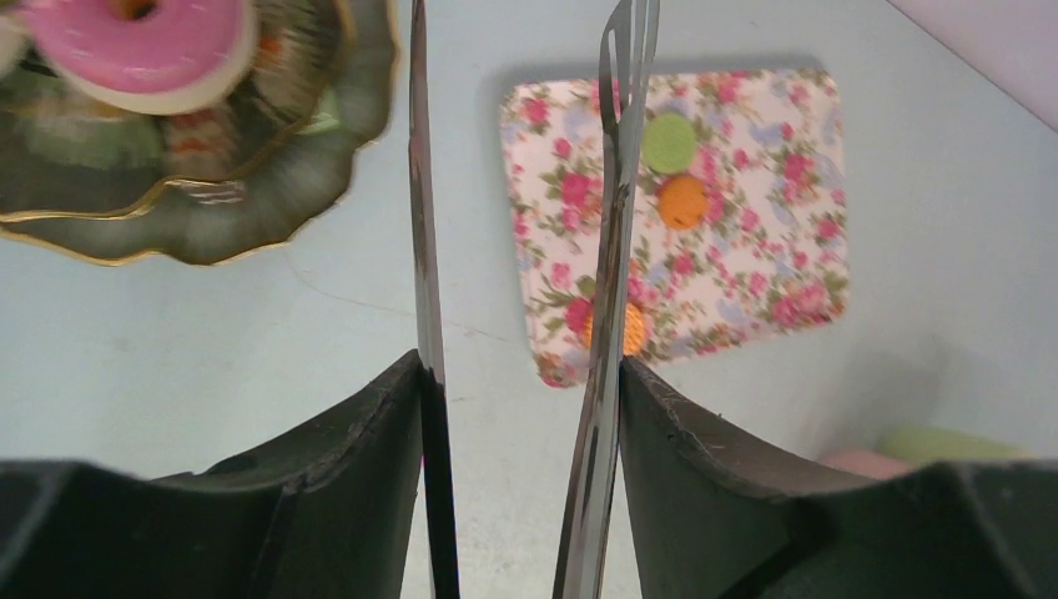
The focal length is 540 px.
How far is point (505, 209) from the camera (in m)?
0.38
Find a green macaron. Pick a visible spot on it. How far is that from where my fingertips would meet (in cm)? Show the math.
Where the fingertips would meet: at (524, 364), depth ≈ 14.9 cm
Green macaron: at (670, 140), depth ≈ 40.6 cm
Ahead = object depth - fingertip depth = 40.6 - 14.9 = 25.7 cm
Right of the fingertips ≈ 10.7 cm
Down from the fingertips ≈ -13.9 cm
Total distance = √(ahead² + right² + down²) = √(25.7² + 10.7² + (-13.9)²) = 31.1 cm
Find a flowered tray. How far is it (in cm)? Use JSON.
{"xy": [740, 267], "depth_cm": 44.4}
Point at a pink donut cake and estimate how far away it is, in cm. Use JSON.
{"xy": [160, 61], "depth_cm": 17.8}
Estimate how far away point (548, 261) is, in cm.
38.8
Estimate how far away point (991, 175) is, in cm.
53.6
